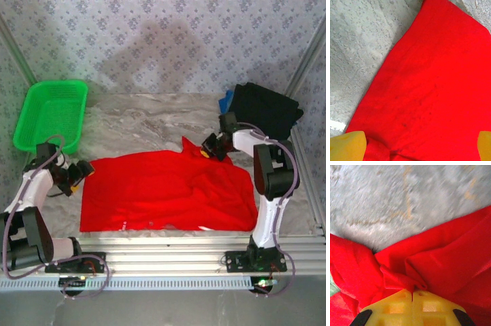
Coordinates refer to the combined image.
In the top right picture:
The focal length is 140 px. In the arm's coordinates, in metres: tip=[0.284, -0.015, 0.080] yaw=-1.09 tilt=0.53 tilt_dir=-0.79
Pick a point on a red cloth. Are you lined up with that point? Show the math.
Red cloth: at (446, 89)
Spot straight below the gripper: (390, 103)
Offset right in the image ≈ 0.074 m
Offset up in the image ≈ 0.004 m
Image right, in the arm's axes = (cos(yaw), sin(yaw)) = (cos(-1.09), sin(-1.09)) = (0.462, -0.887)
Image up, in the arm's axes = (-sin(yaw), cos(yaw)) = (0.887, 0.462)
Move = offset right × image right + offset up × image up = 0.074 × (0.462, -0.887) + 0.004 × (0.887, 0.462) = (0.038, -0.064) m
New position = tip + move = (0.284, -0.015) + (0.038, -0.064) = (0.322, -0.079) m
Length of the move = √(0.038² + (-0.064)²) = 0.074 m
Lined up (within 0.02 m)? 0.074 ≥ 0.02, so no
